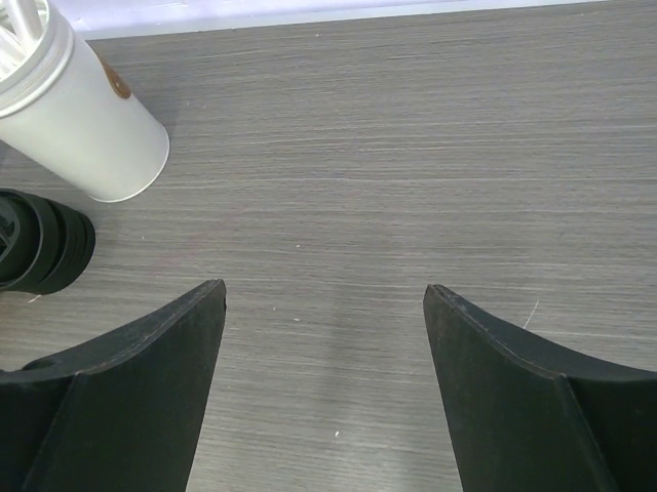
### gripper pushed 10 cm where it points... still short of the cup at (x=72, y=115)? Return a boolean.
true

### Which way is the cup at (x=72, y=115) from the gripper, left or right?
left

